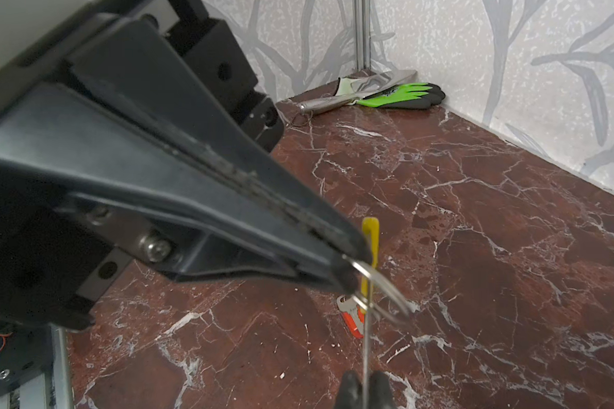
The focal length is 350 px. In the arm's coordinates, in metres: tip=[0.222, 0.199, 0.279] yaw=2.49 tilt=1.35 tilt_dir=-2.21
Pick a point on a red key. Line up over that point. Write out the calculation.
Red key: at (350, 320)
Going straight down, the gripper lands at: (355, 386)
Offset right in the picture ≈ -0.015 m
Offset up in the picture ≈ 0.180 m
Picture right, in the arm's axes = (cos(yaw), sin(yaw)) = (cos(2.49), sin(2.49)) = (-0.795, 0.606)
Picture up, in the arm's axes = (-sin(yaw), cos(yaw)) = (-0.606, -0.795)
Move = offset right · picture right + offset up · picture up = -0.015 · (-0.795, 0.606) + 0.180 · (-0.606, -0.795) = (-0.097, -0.152) m
Target = tip + move = (0.222, 0.199) + (-0.097, -0.152) = (0.125, 0.047) m
Distance to move = √((-0.097)² + (-0.152)²) = 0.180 m
Already lined up (within 0.02 m)? 0.180 ≥ 0.02, so no
